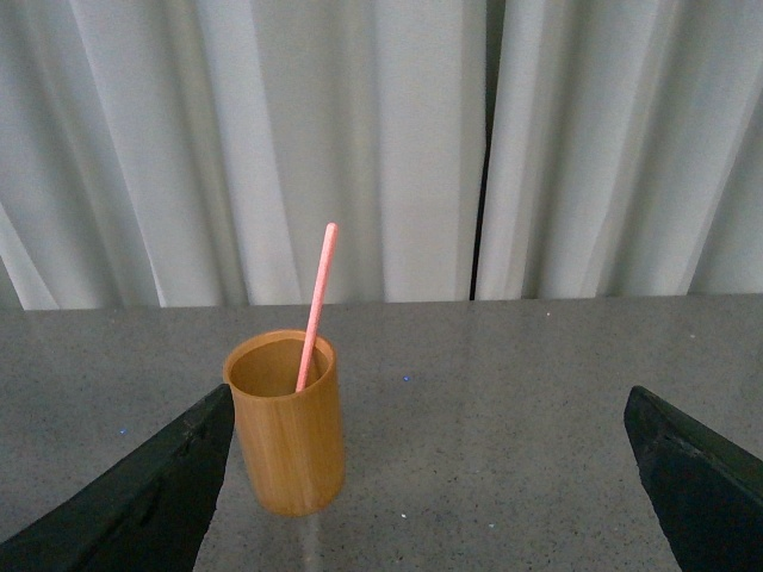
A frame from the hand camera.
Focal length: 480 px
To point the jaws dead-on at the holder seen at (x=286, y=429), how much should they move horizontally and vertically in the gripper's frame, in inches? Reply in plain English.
Roughly 2.9 inches left and 6.8 inches down.
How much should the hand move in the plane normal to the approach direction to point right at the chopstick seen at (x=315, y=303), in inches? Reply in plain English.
It's 2.3 inches left and 4.6 inches down.
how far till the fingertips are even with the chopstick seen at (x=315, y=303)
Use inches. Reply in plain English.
9.1 inches ahead.
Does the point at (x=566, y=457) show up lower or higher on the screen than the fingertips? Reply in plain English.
The point at (x=566, y=457) is lower in the image.
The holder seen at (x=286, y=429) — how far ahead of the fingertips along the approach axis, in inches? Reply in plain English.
Roughly 6.1 inches.
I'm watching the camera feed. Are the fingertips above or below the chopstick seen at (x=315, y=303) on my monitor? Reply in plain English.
The fingertips appear below the chopstick seen at (x=315, y=303) in the image.
